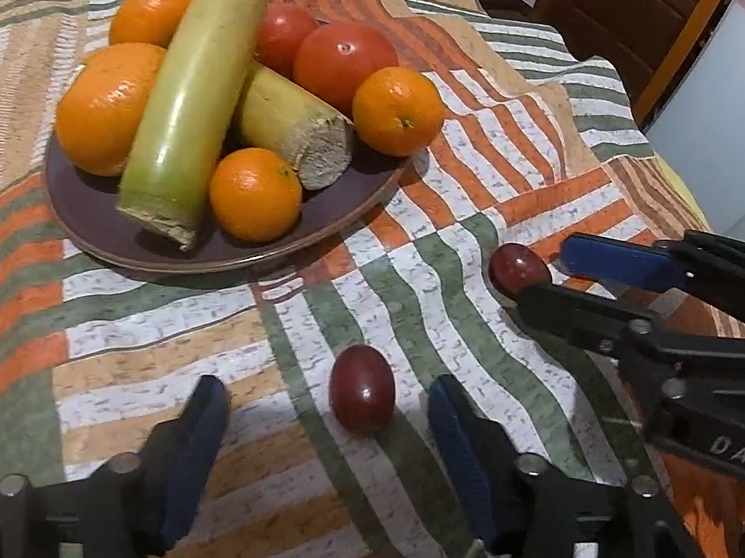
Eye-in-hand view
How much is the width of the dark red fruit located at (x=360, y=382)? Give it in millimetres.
approximately 20 millimetres

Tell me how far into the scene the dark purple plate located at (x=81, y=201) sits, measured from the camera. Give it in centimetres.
approximately 16.0 centimetres

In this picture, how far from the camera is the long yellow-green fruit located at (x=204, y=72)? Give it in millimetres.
approximately 131 millimetres

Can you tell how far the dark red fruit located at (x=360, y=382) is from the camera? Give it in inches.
approximately 4.8 inches

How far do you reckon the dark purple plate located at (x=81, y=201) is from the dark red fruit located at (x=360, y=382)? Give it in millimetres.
approximately 145 millimetres

